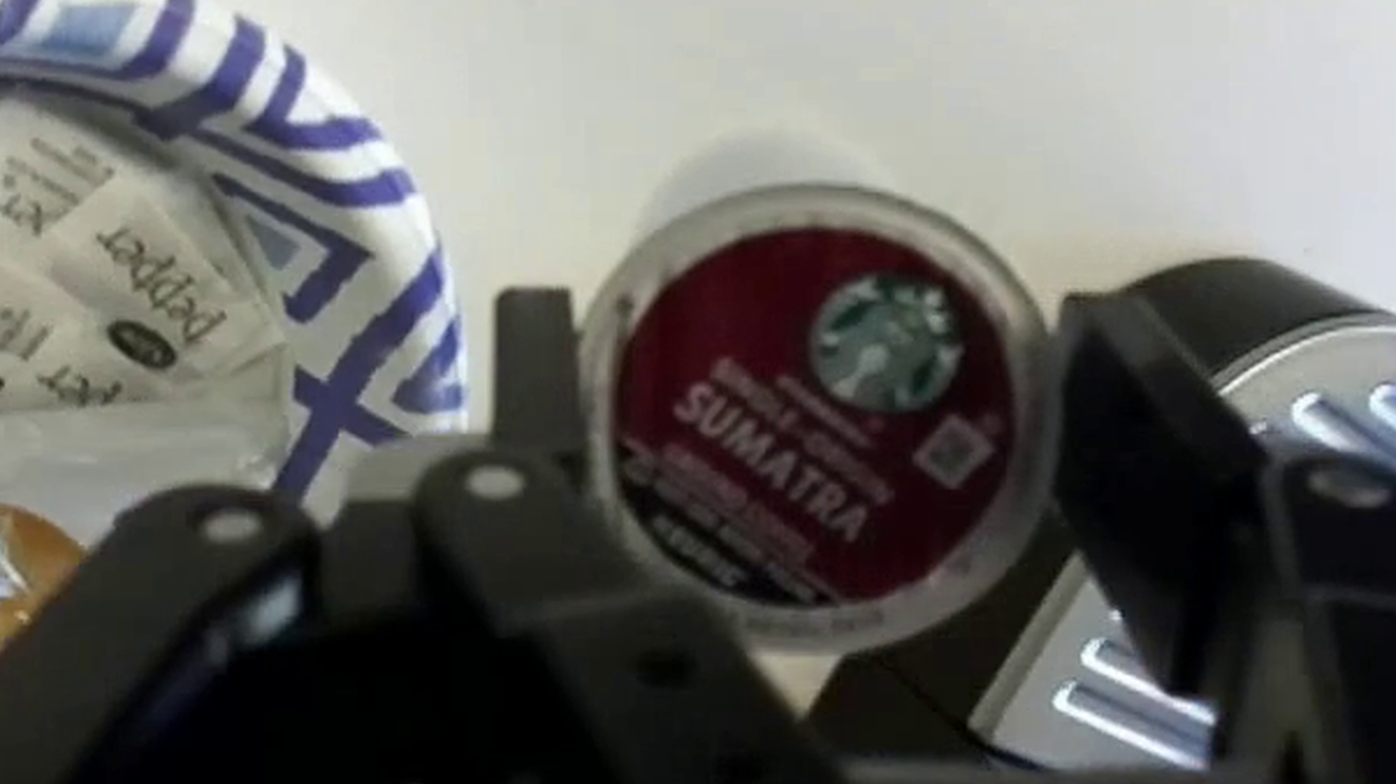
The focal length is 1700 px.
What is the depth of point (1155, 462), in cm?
14.0
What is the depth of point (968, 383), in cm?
15.6
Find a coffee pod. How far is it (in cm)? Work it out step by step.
Position in the image: (808, 439)
Endpoints: (816, 184), (816, 655)
Apparent span = 655 − 184 = 471 px
True span ≈ 4.4 cm
Distance = focal length × true span ÷ apparent span = 1700 × 4.4 ÷ 471 = 15.9 cm
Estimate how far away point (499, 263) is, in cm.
30.6
